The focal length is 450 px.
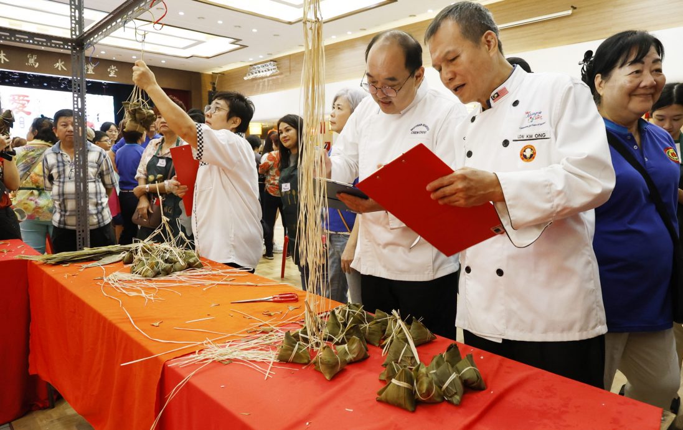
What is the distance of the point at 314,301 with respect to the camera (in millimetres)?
1141

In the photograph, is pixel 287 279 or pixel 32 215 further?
pixel 287 279

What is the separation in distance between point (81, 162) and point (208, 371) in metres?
2.32

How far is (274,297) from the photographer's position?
1.51 m

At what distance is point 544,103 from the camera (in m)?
1.15

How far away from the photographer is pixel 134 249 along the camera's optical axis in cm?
214

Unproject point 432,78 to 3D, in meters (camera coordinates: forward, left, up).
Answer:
(8.23, -1.66, 2.49)

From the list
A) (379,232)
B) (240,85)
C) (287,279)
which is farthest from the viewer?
(240,85)

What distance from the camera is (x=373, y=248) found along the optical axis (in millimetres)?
1715

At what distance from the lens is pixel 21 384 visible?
224 centimetres

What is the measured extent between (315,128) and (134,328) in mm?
758

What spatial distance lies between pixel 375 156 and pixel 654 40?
980mm

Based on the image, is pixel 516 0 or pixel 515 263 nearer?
pixel 515 263

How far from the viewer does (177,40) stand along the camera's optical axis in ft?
33.9

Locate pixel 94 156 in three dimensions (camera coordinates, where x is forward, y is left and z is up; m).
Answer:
(3.39, 1.86, 0.44)

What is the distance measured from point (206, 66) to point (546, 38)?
9.75 metres

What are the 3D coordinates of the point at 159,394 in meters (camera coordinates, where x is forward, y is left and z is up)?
(1.05, 0.43, -0.42)

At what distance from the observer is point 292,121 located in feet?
11.4

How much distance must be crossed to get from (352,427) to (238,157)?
1686 millimetres

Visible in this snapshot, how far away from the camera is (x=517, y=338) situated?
118cm

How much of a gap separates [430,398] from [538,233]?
479 millimetres

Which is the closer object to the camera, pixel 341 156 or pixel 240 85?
pixel 341 156

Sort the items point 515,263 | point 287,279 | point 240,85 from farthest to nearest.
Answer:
point 240,85 → point 287,279 → point 515,263
